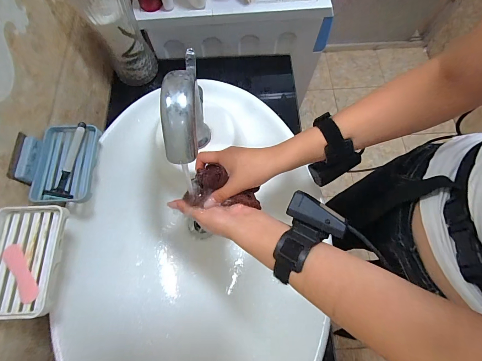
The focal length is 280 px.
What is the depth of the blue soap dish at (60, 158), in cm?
43.7
